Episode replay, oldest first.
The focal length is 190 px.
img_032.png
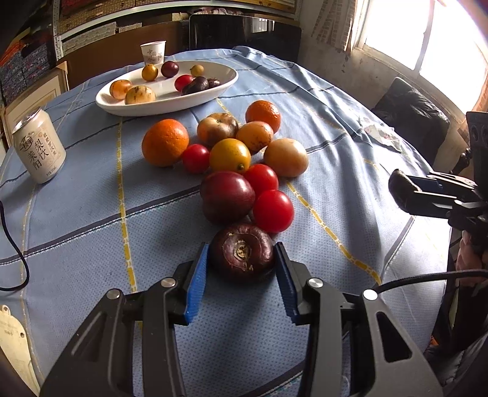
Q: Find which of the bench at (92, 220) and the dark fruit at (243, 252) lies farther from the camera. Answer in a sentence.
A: Between the bench at (92, 220) and the dark fruit at (243, 252), the greater distance from the camera belongs to the bench.
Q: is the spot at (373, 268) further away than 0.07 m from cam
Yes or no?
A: Yes.
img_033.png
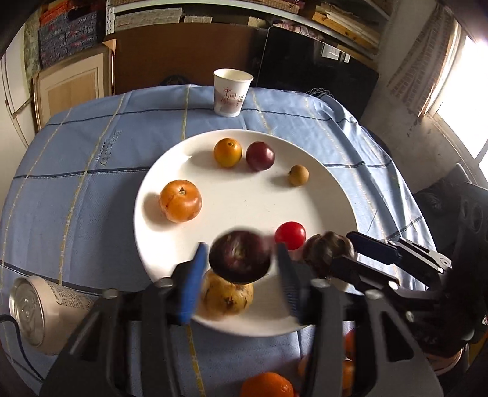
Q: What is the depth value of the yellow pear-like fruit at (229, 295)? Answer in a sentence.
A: The yellow pear-like fruit at (229, 295) appears at a camera distance of 0.124 m.
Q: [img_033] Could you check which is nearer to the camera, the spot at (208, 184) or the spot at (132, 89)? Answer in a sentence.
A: In the depth comparison of the spot at (208, 184) and the spot at (132, 89), the closer one is the spot at (208, 184).
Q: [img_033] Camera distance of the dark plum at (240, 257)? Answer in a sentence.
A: The range from the camera to the dark plum at (240, 257) is 0.110 m.
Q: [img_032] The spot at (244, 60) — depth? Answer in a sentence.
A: The camera is separated from the spot at (244, 60) by 0.460 m.
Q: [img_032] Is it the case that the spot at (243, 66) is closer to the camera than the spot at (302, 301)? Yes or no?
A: No.
